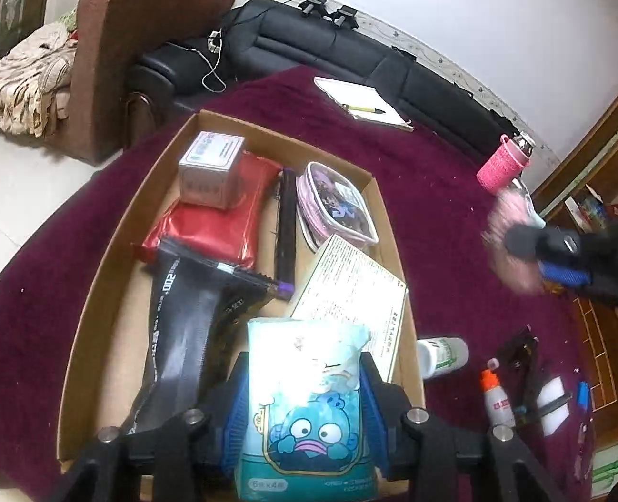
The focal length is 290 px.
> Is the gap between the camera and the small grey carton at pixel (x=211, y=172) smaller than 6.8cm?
Nope.
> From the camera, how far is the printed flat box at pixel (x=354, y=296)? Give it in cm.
Depth: 18.0cm.
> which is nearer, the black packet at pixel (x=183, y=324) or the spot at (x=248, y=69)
Should be the black packet at pixel (x=183, y=324).
